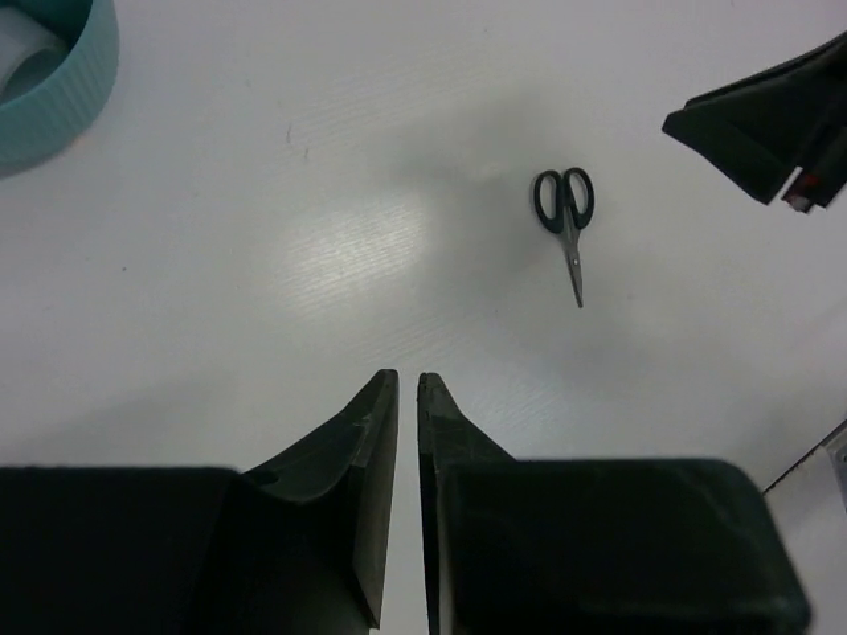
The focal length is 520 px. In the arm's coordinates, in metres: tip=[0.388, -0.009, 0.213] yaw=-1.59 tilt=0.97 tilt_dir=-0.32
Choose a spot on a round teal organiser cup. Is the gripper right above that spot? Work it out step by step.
Round teal organiser cup: at (48, 115)
Where the gripper would land: (294, 355)
Gap right in the picture ≈ -0.121 m
Gap up in the picture ≈ 0.115 m
Picture right, in the arm's axes = (cos(yaw), sin(yaw)) = (cos(-1.59), sin(-1.59)) = (-0.019, -1.000)
Picture up, in the arm's axes = (-sin(yaw), cos(yaw)) = (1.000, -0.019)
Move = gap right · picture right + gap up · picture up = -0.121 · (-0.019, -1.000) + 0.115 · (1.000, -0.019) = (0.117, 0.119) m
New position = tip + move = (0.388, -0.009) + (0.117, 0.119) = (0.505, 0.110) m
Length of the move = √(0.117² + 0.119²) = 0.167 m
Lined up (within 0.02 m)? 0.167 ≥ 0.02, so no
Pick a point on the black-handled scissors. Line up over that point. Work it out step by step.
Black-handled scissors: at (569, 218)
Where the gripper would land: (294, 355)
Gap right in the picture ≈ 0.222 m
Gap up in the picture ≈ 0.108 m
Picture right, in the arm's axes = (cos(yaw), sin(yaw)) = (cos(-1.59), sin(-1.59)) = (-0.019, -1.000)
Picture up, in the arm's axes = (-sin(yaw), cos(yaw)) = (1.000, -0.019)
Move = gap right · picture right + gap up · picture up = 0.222 · (-0.019, -1.000) + 0.108 · (1.000, -0.019) = (0.104, -0.224) m
New position = tip + move = (0.388, -0.009) + (0.104, -0.224) = (0.492, -0.233) m
Length of the move = √(0.104² + (-0.224)²) = 0.247 m
Lined up before moving (within 0.02 m)? 0.247 ≥ 0.02, so no
